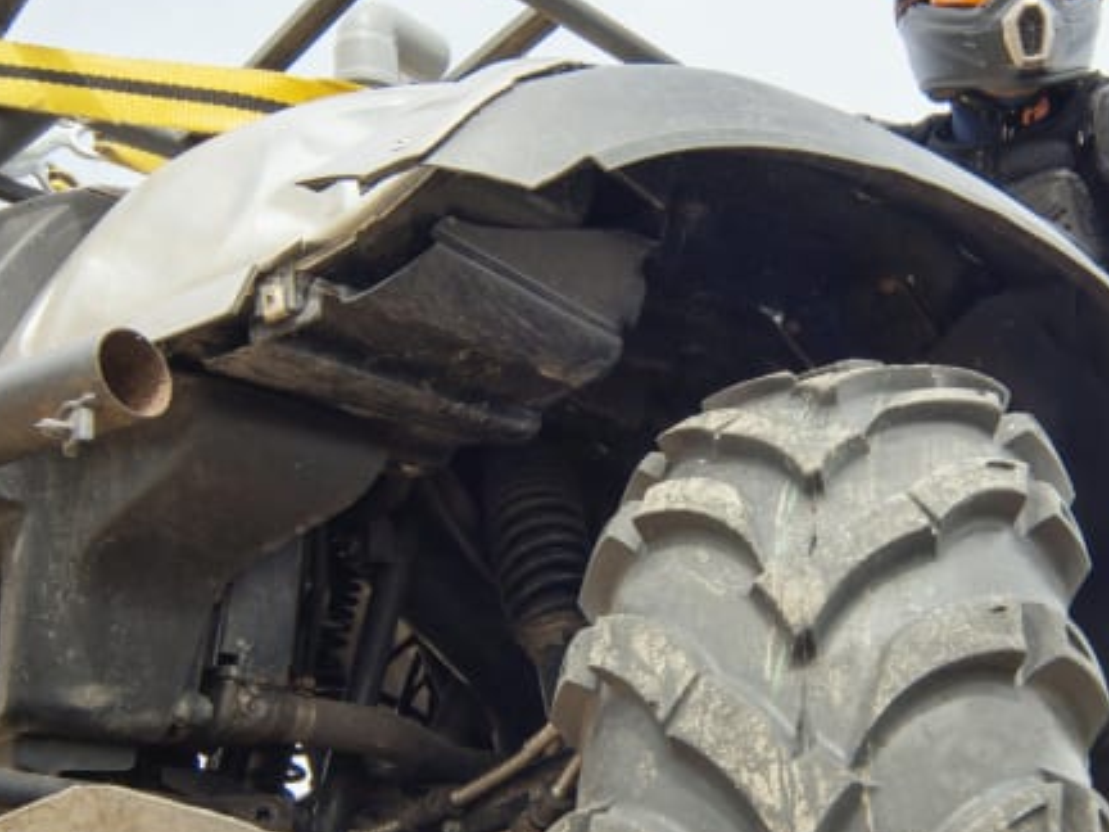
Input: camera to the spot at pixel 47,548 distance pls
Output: 100.6 centimeters from the camera.
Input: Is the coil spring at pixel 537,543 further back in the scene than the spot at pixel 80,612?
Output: yes
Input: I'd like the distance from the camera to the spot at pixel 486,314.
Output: It's roughly 93.4 centimeters from the lens.
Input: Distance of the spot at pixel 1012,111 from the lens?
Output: I'd estimate 183.5 centimeters.
